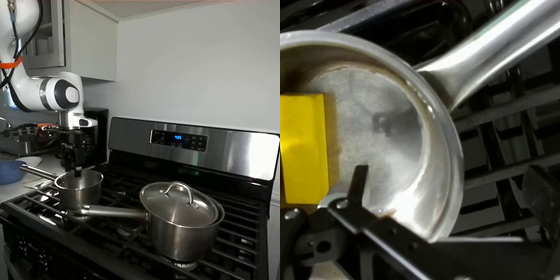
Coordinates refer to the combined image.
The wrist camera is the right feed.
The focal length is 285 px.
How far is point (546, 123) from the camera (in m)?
0.25
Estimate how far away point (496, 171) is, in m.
0.23
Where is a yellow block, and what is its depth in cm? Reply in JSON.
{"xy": [302, 148], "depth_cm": 20.7}
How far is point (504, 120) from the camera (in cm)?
25.9
